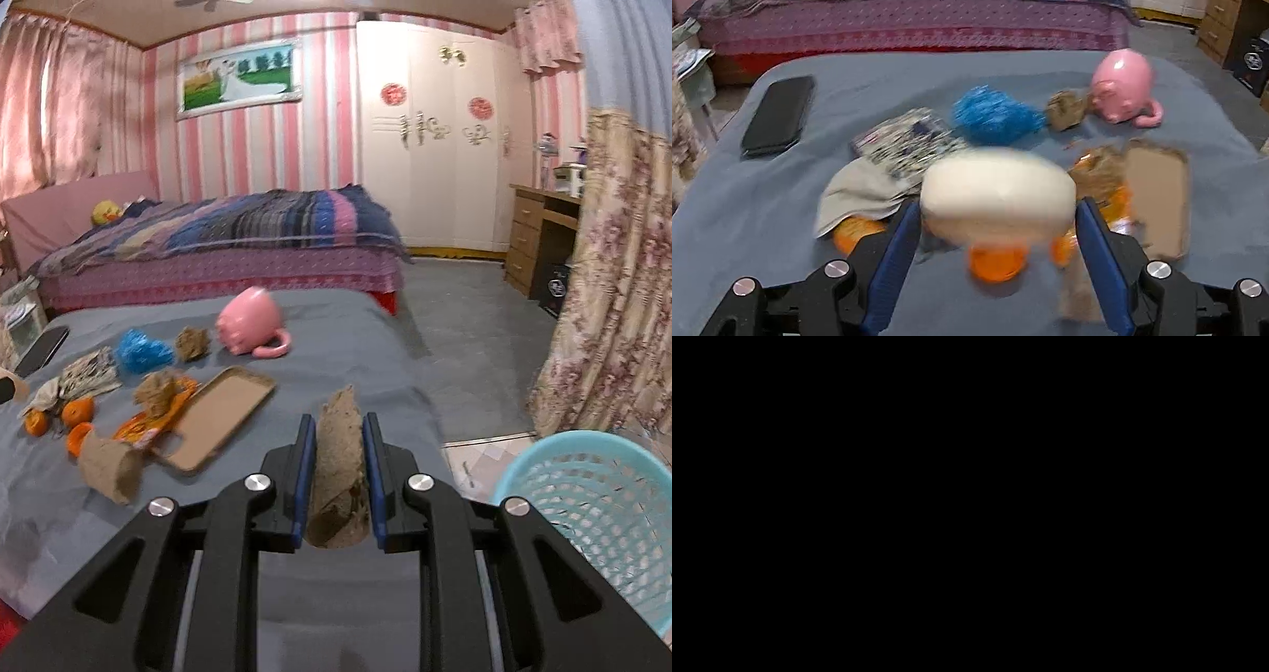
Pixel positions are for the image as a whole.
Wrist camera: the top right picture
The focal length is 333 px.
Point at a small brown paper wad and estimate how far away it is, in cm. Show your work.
Location: (1067, 110)
Endpoints: (1045, 115), (1089, 104)
Size in pixels = sqrt((1089 - 1045)**2 + (115 - 104)**2) = 45 px
True size ~ 5.2 cm
Distance = focal length * true size / size in pixels = 333 * 5.2 / 45 = 38.5 cm
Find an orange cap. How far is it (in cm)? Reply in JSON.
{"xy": [997, 263], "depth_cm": 23.0}
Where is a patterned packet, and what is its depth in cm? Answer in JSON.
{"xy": [908, 144], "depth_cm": 32.2}
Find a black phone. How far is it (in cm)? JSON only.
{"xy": [779, 115], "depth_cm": 35.7}
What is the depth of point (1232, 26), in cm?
169.8
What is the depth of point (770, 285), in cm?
19.5
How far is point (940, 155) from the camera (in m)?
0.315
